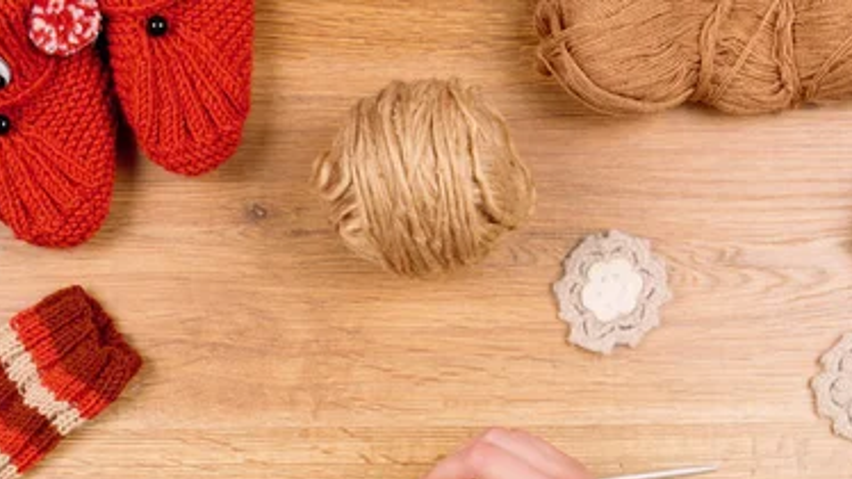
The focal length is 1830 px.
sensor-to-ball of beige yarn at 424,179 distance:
94.3 cm
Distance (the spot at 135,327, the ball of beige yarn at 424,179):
21.3 cm
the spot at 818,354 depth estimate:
105.0 cm
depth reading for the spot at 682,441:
105.0 cm
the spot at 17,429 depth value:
104.4 cm
